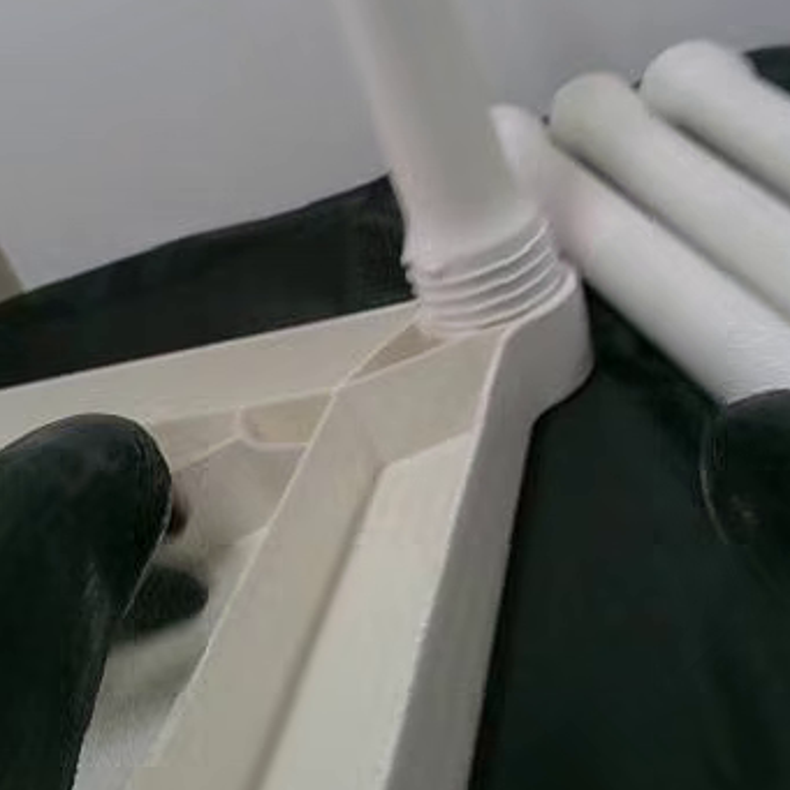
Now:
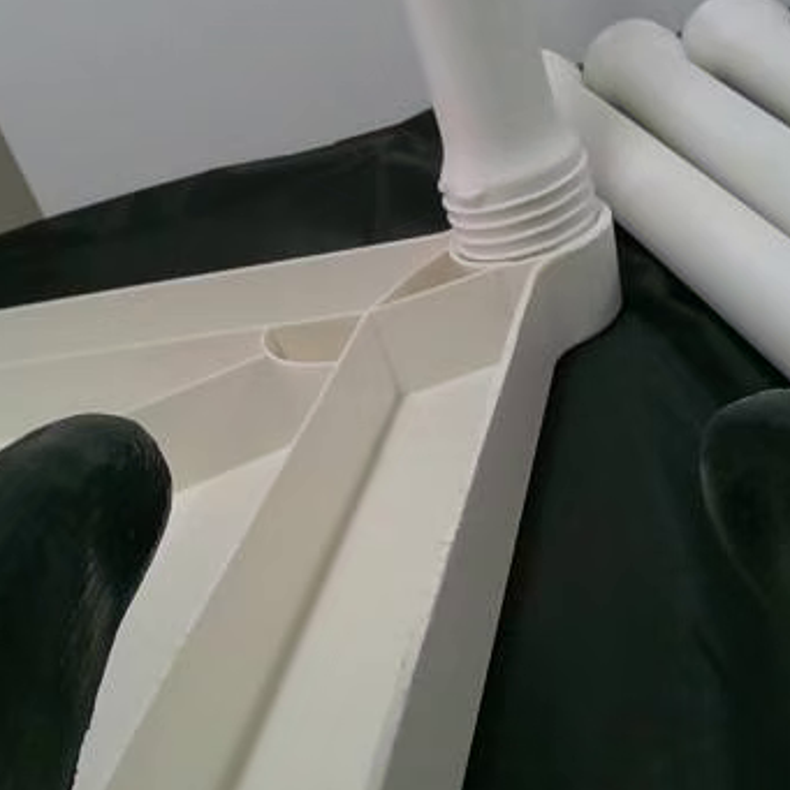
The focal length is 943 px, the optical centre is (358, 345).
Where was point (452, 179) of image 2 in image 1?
[414, 253]
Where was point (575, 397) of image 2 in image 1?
[551, 464]
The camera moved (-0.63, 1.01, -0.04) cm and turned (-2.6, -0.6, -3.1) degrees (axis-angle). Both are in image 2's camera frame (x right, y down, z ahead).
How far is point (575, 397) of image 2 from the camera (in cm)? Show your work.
Same point in image 1: (551, 464)
Lens distortion: small
With the camera's turn undone = (551, 464) rotated by (2.6, 0.6, 3.1) degrees = (555, 431)
Shift in y = 431 − 397 = 34 px
Pixels from centre = 431 − 345 = 86 px
Depth = (focal length × move down − pixels from centre × move ahead) / shift = (943 × 1.01 − 86 × (-0.04)) / 34 = (952.43 − (-3.44)) / 34 = 955.87 / 34 = 28.1 cm
